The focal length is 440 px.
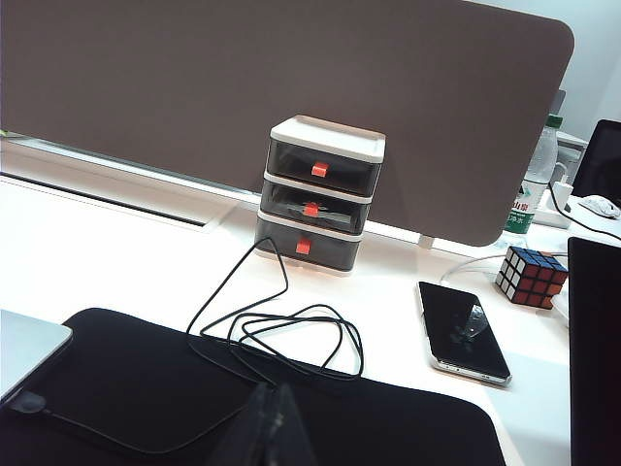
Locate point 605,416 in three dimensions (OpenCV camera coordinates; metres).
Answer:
(0.190, 0.121, 0.289)

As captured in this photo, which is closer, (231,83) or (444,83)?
(444,83)

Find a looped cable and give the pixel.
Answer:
(282, 335)

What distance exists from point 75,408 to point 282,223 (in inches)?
11.65

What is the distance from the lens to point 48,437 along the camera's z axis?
0.864 ft

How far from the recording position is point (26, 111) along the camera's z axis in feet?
2.363

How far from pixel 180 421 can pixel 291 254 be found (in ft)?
0.901

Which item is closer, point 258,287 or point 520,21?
point 258,287

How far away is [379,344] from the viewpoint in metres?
0.428

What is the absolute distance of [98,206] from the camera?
0.591m

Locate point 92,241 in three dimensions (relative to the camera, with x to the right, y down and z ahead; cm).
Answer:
(-25.4, 1.1, 50.4)

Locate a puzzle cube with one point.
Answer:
(529, 275)

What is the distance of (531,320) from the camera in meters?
0.535

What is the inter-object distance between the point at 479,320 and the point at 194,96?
50.1 centimetres

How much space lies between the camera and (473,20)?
1.843 feet

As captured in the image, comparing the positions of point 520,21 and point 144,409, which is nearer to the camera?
point 144,409

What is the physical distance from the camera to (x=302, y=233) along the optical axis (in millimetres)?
532

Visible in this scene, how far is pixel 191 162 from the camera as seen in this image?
2.311 feet

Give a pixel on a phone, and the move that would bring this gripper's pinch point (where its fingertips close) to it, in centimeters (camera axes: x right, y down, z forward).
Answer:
(465,333), offset (16.4, 6.9, 36.5)

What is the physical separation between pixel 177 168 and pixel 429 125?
0.397 m

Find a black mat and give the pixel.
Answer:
[146, 379]
